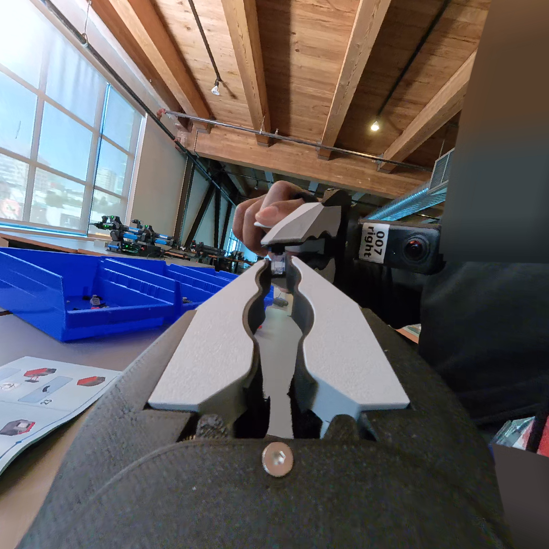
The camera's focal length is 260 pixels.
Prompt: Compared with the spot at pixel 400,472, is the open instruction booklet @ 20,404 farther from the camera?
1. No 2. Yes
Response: 2

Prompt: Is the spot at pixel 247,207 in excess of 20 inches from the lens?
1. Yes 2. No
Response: 2

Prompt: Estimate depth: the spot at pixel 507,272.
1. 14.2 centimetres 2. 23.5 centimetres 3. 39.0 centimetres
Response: 2

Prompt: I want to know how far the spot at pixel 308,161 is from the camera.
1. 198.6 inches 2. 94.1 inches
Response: 1

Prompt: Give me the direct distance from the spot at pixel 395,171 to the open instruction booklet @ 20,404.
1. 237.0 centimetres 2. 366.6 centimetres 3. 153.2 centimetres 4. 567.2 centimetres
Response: 4

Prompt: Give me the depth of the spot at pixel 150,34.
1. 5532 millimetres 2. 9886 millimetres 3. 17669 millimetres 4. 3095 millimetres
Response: 4

